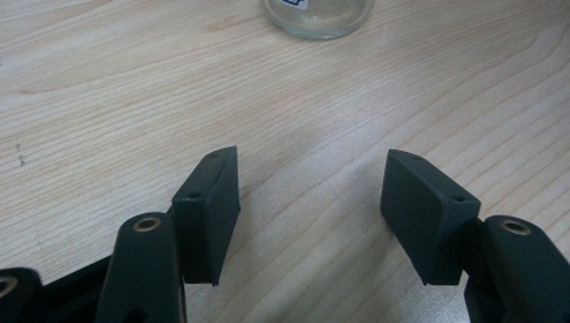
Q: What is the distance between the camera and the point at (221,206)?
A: 7.7 centimetres
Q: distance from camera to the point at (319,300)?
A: 9.5 centimetres
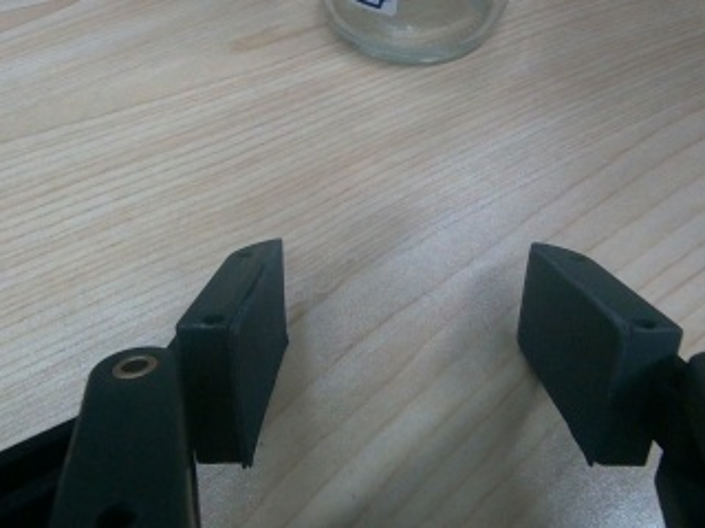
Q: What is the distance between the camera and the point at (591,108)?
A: 14.4 centimetres
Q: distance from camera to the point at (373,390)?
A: 10.4 centimetres
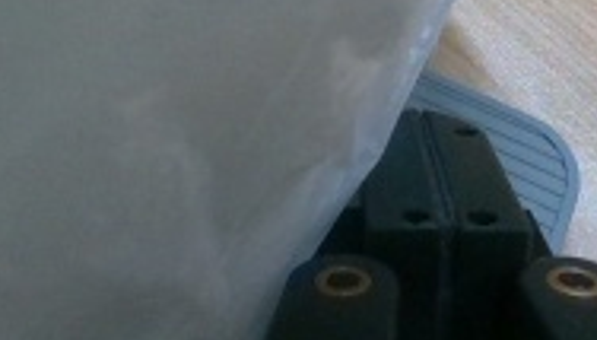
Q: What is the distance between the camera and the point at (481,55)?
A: 14.2 centimetres
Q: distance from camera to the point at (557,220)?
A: 11.9 centimetres
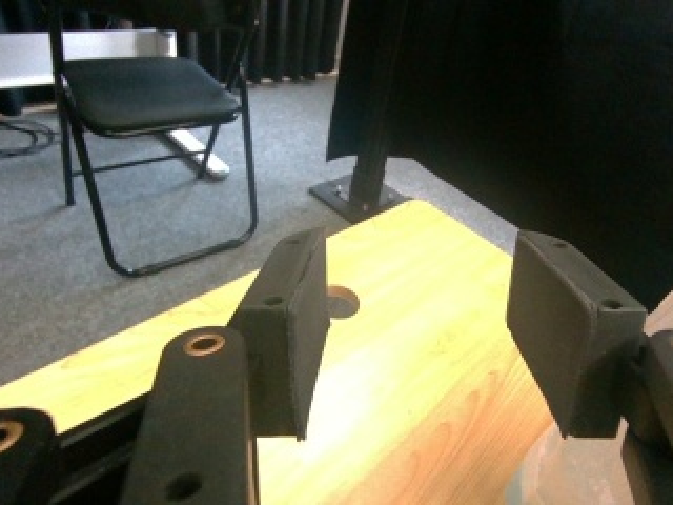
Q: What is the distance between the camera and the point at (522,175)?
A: 136.2 centimetres
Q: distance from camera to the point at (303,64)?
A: 248.8 centimetres
